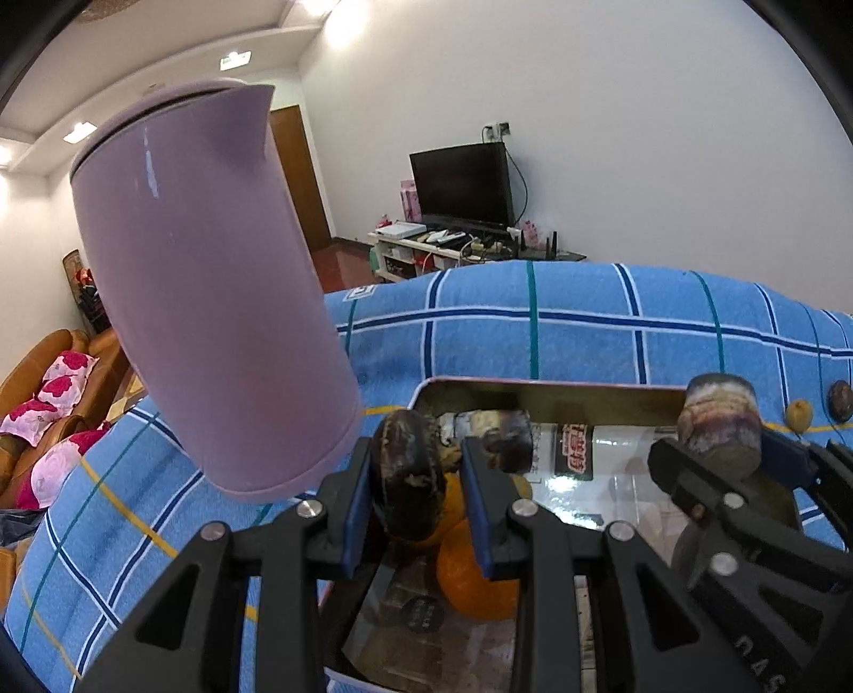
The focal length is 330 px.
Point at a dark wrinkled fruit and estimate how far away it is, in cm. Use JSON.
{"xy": [407, 477], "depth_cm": 9.3}
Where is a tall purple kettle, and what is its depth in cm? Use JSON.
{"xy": [196, 249], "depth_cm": 10.6}
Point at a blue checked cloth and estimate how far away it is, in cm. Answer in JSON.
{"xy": [549, 321], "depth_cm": 21.3}
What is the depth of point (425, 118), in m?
1.691
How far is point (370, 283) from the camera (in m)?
2.695
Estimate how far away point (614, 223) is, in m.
1.105
